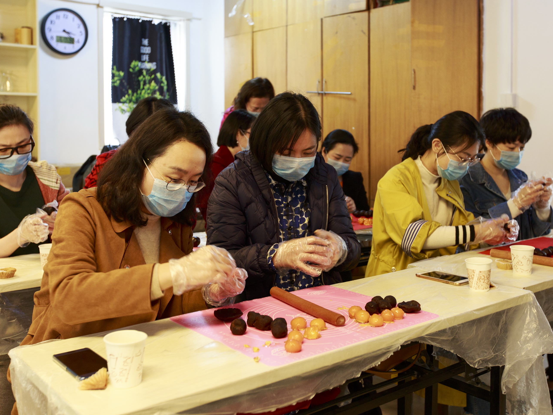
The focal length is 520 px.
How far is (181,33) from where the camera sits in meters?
6.38

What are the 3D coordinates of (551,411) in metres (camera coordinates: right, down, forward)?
(0.89, 0.66, 1.69)

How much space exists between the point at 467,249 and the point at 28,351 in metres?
1.94

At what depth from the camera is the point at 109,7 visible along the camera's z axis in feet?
18.8

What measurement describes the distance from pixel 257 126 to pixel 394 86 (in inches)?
105

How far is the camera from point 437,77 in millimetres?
3847

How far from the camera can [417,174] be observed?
236cm

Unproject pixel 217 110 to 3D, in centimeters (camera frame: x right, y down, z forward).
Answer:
(-72, -118, 634)

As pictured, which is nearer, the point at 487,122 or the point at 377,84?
the point at 487,122

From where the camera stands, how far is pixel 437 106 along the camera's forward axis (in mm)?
3886

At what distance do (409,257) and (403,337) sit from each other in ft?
3.39

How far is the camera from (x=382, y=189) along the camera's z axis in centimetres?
229

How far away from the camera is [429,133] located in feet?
8.05

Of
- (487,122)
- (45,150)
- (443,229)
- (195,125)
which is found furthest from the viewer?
(45,150)

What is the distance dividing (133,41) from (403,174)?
4697mm

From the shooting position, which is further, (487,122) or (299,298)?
(487,122)

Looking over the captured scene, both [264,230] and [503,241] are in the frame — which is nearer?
[264,230]

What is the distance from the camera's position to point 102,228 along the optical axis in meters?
1.39

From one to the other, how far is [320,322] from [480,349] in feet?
2.03

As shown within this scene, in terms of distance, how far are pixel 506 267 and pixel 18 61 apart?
16.1ft

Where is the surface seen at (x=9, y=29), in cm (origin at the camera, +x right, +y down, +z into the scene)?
(-258, -171, 502)

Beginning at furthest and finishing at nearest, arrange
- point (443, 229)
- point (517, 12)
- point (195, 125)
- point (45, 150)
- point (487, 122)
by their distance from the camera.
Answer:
point (45, 150)
point (517, 12)
point (487, 122)
point (443, 229)
point (195, 125)

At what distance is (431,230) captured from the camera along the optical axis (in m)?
2.16
